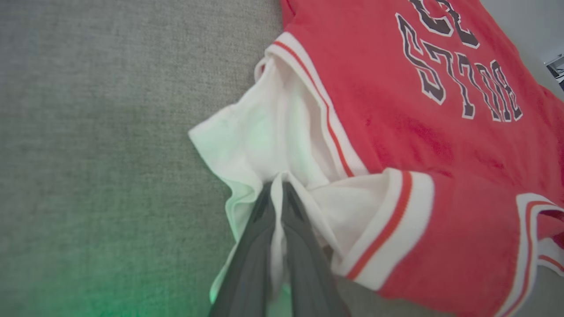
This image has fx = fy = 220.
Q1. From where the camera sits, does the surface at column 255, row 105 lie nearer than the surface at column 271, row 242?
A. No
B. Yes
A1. A

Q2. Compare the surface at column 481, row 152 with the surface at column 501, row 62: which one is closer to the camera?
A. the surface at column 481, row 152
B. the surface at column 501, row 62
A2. A

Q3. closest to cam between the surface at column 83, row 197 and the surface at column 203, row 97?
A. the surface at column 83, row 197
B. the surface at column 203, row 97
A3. A

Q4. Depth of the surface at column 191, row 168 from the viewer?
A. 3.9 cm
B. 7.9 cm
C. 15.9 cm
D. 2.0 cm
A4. B

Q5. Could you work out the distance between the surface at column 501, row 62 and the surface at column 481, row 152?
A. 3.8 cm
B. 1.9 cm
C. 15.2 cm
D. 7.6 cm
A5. C

